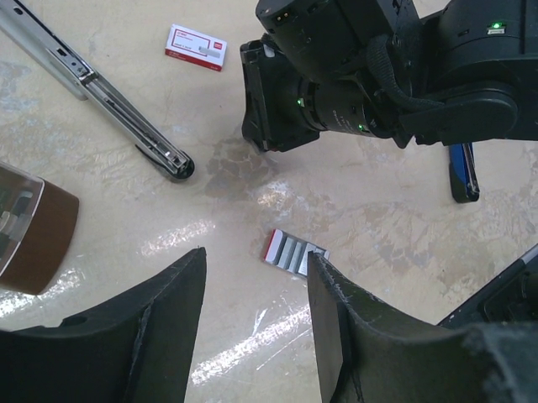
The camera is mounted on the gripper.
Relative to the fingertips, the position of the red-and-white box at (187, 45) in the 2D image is higher.
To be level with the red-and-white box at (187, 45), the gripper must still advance 32.2 cm.
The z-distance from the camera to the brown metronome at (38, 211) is 24.1 cm.
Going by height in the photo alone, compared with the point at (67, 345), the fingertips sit higher.
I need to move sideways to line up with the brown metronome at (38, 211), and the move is 16.7 cm left.
